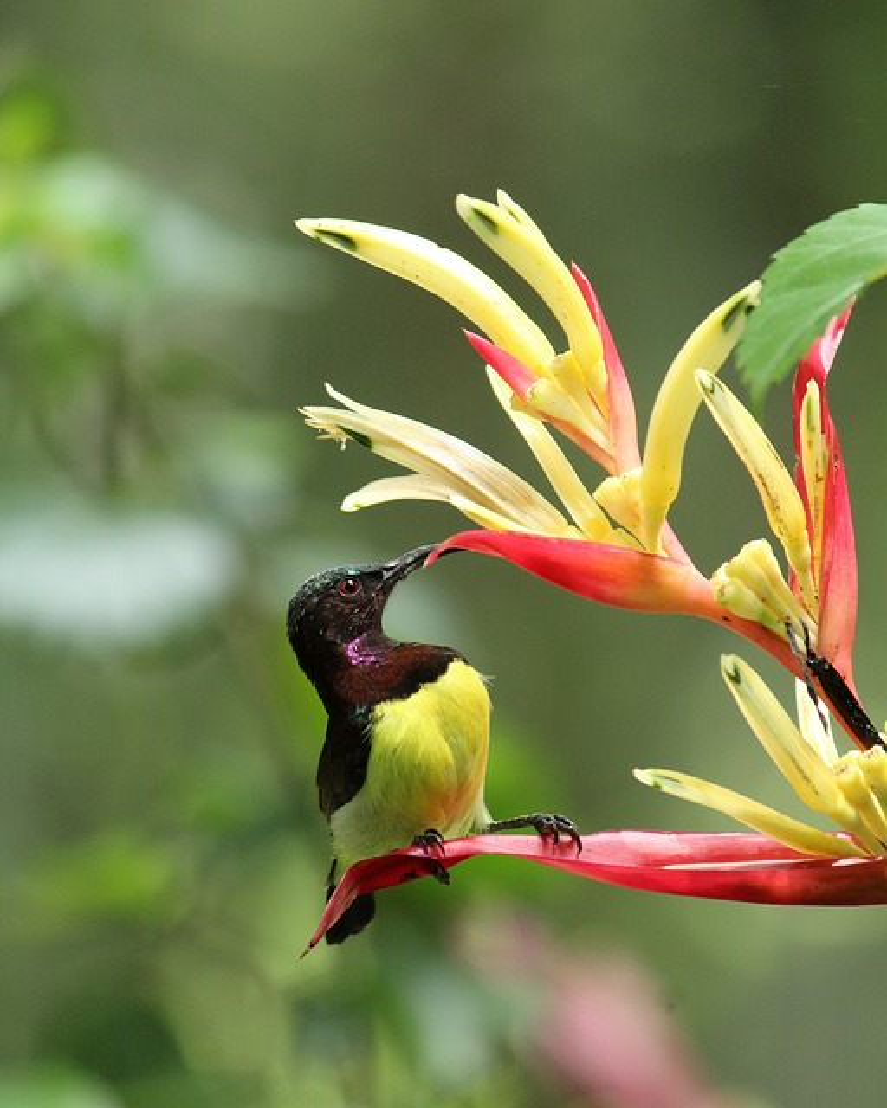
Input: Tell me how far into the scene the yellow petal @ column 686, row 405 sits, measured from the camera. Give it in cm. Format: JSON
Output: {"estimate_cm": 41.4}
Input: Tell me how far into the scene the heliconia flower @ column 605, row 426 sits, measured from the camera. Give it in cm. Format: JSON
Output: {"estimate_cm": 44.2}
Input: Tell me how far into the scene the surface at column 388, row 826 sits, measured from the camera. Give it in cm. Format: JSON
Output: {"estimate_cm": 52.7}
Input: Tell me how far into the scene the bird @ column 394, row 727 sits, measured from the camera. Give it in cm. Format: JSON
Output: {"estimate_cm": 52.1}
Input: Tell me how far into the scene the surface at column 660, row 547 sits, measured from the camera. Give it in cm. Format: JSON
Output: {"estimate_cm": 43.6}
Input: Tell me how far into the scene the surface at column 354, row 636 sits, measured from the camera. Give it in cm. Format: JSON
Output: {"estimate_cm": 52.2}
